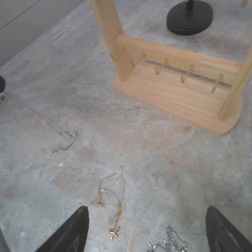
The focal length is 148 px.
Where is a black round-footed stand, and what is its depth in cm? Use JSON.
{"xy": [190, 19], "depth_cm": 37.4}
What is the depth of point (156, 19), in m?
0.425
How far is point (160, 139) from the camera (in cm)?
26.6
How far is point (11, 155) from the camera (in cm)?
31.3
